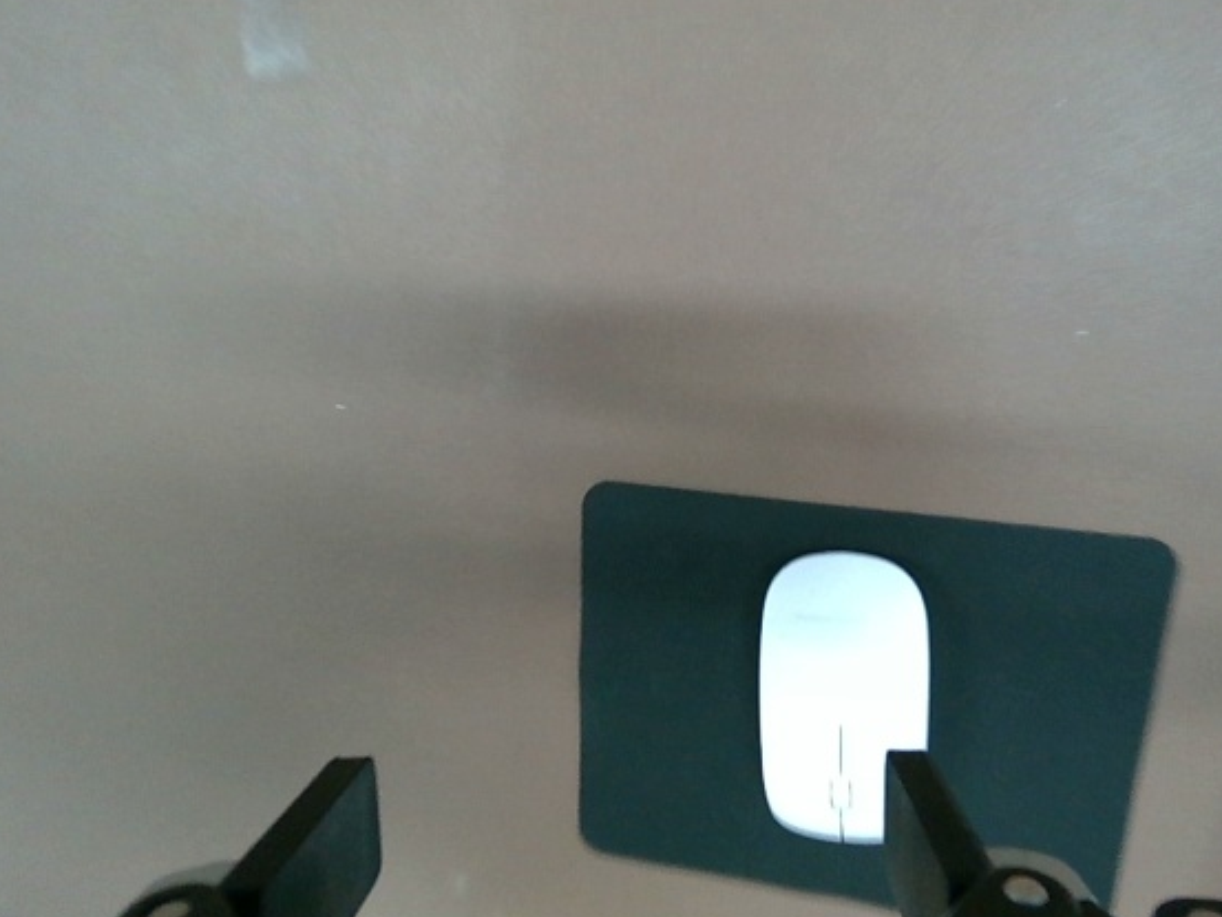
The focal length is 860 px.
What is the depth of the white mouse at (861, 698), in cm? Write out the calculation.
Actual size ≈ 5.8 cm
Endpoints: (761, 698), (929, 698)
Size in the image = 929 - 761 = 168 px
Depth = focal length × actual size / size in the image = 860 × 5.8 / 168 = 29.7 cm
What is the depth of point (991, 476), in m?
0.29
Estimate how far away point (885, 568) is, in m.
0.29
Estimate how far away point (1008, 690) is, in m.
0.30
